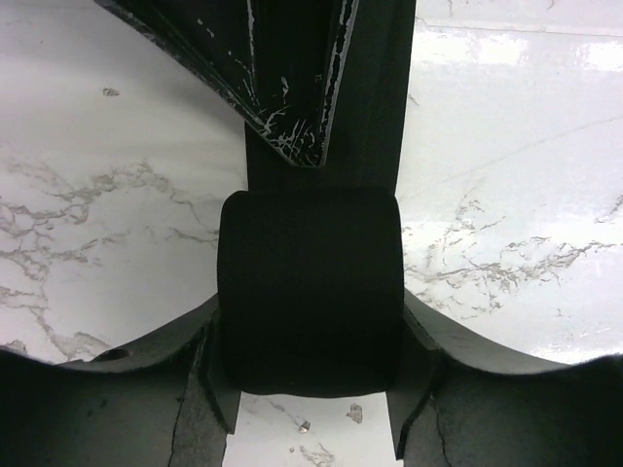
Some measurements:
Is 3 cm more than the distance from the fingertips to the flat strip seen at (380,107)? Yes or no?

no

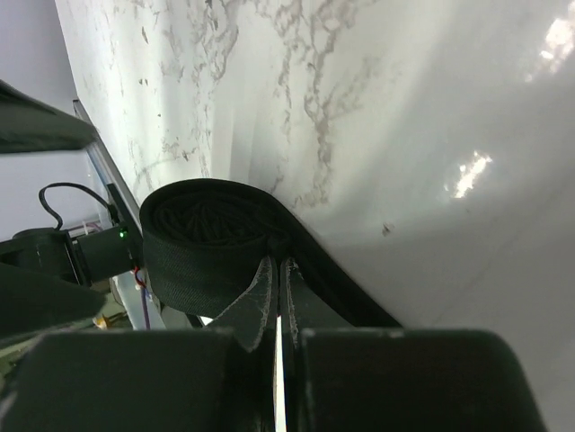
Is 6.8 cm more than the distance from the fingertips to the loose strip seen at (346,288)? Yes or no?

yes

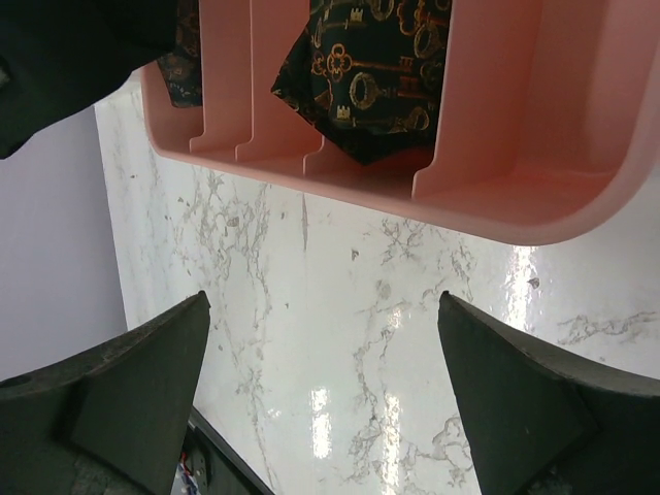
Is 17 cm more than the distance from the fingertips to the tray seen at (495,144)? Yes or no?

yes

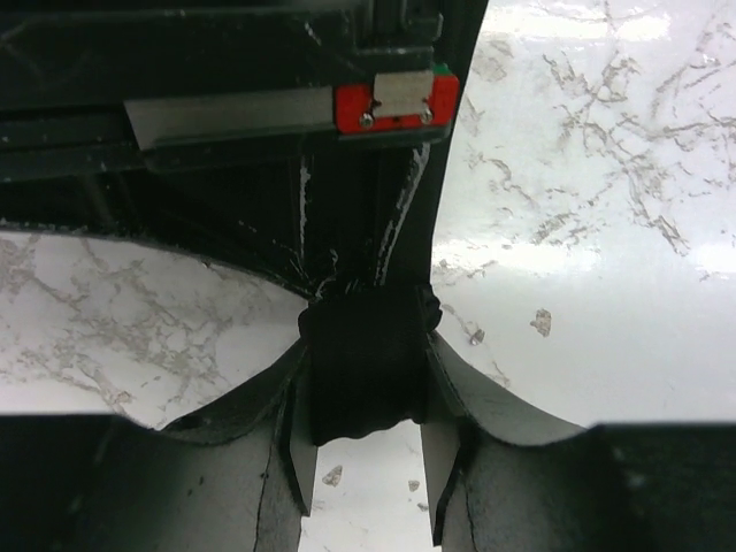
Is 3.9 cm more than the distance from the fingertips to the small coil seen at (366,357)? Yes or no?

yes

